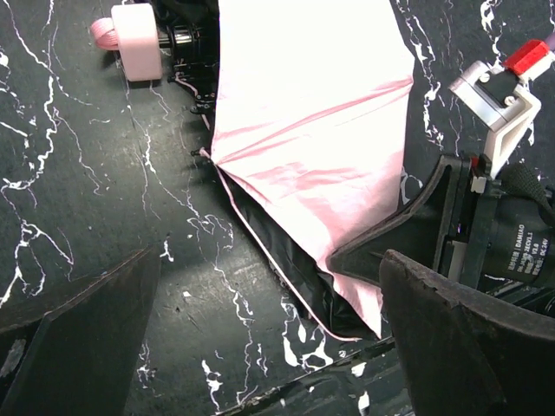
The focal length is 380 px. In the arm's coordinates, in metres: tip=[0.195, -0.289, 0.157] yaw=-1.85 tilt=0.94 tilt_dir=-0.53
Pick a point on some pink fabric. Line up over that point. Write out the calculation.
Pink fabric: pixel (318, 61)
Going straight down, the gripper lands at: (208, 239)
Offset right in the image ~ 0.049 m
Offset up in the image ~ 0.106 m
Image right, in the arm's axes = (cos(yaw), sin(yaw)) = (cos(-1.85), sin(-1.85)) = (-0.276, -0.961)
Image up, in the arm's axes = (-sin(yaw), cos(yaw)) = (0.961, -0.276)
Move = offset right * image right + offset up * image up = 0.049 * (-0.276, -0.961) + 0.106 * (0.961, -0.276) = (0.088, -0.076) m
New position = tip + move = (0.195, -0.289) + (0.088, -0.076) = (0.283, -0.365) m
Length of the move = sqrt(0.088**2 + (-0.076)**2) = 0.116 m
Lined up before moving (within 0.02 m)? 0.116 >= 0.02, so no
